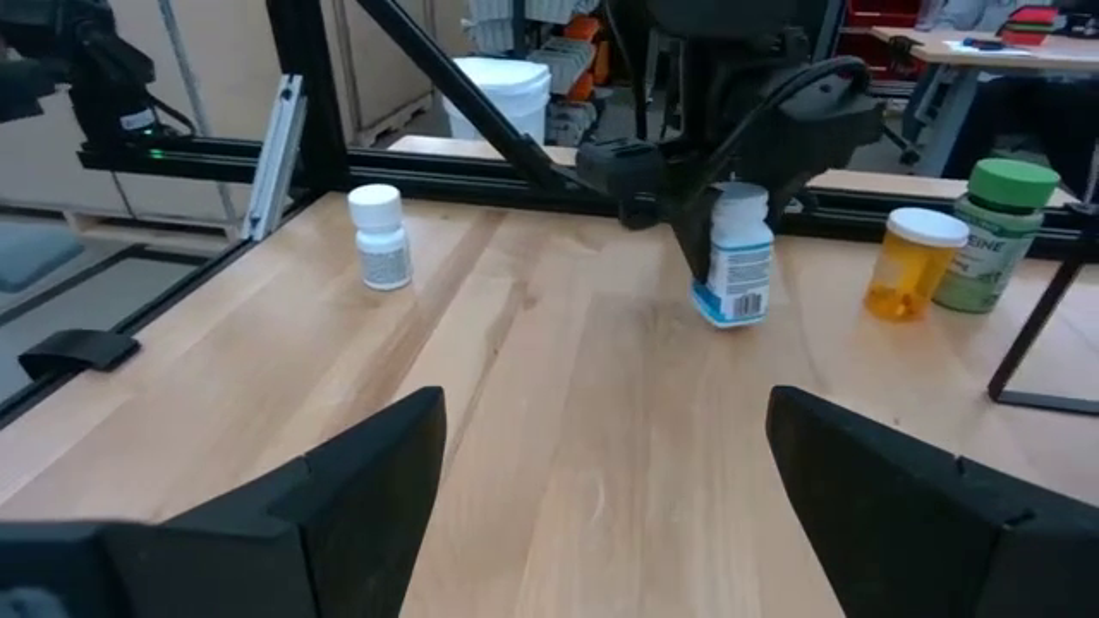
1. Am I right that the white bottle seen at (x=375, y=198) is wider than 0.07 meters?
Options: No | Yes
No
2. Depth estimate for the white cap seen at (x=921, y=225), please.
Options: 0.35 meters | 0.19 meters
0.35 meters
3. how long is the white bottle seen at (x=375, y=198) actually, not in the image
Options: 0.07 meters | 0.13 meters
0.07 meters
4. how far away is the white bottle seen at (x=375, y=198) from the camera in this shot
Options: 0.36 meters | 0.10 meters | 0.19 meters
0.36 meters
